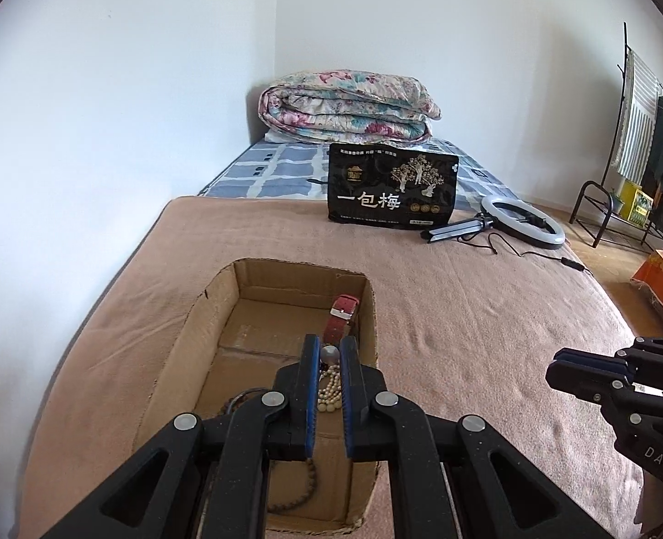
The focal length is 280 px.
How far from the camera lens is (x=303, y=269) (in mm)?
324

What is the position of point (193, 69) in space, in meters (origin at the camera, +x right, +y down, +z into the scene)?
(-0.344, -0.501, 0.515)

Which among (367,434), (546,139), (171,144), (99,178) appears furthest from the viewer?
(546,139)

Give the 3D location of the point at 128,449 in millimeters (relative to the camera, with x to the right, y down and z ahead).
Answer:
(-196, 175, 179)

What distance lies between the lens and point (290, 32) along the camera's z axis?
112.4 cm

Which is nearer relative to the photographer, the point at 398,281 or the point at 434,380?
the point at 434,380

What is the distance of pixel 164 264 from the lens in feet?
1.314

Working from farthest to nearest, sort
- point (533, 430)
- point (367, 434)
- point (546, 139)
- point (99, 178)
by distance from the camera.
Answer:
point (546, 139), point (99, 178), point (533, 430), point (367, 434)

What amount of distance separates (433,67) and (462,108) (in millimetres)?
303

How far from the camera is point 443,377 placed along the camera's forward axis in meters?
0.279

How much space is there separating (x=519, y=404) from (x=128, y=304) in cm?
52.2

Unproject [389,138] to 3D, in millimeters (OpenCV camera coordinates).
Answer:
(245, -546, 1076)

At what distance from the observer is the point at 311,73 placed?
92.7 centimetres

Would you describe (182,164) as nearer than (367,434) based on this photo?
No

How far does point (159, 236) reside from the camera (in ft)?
1.500

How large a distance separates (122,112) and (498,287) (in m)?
0.705

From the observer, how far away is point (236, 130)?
2.929 ft

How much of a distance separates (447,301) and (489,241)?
238 millimetres

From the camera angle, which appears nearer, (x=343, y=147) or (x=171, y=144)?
(x=343, y=147)

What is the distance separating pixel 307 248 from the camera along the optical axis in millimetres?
460

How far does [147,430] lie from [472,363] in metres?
0.339

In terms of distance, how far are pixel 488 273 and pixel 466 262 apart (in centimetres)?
4.5

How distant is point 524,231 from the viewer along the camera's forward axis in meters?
0.525
